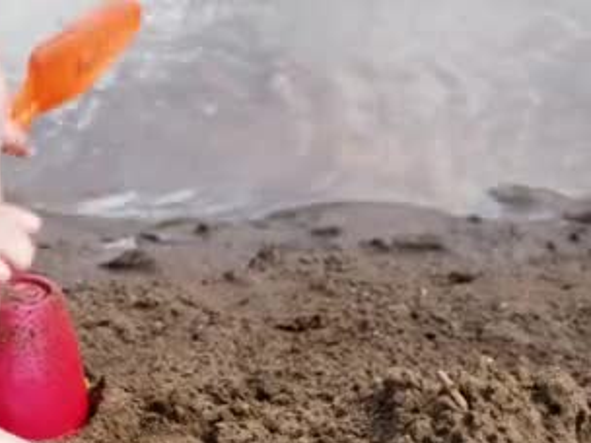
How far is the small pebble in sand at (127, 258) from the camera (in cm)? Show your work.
Endpoints: (101, 263), (155, 263)
Real size ≈ 4.2 cm
Apparent size = 155 - 101 = 54 px
Focal length ≈ 3000 px
Distance from the camera = focal length * real size / apparent size = 3000 * 4.2 / 54 = 233.3 cm
